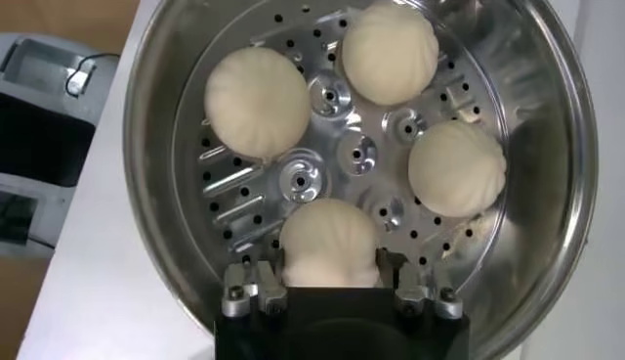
In this photo, of the spot at column 460, row 190 and the spot at column 447, row 46, the one closer to the camera is the spot at column 460, row 190.
In camera coordinates, the steamer floor near column 299, row 180 has a depth of 25.1 centimetres.
The spot at column 458, row 17 sits 26.3 centimetres from the camera.
Of the spot at column 501, row 31 and the spot at column 5, row 122, the one farther from the camera is the spot at column 5, row 122.
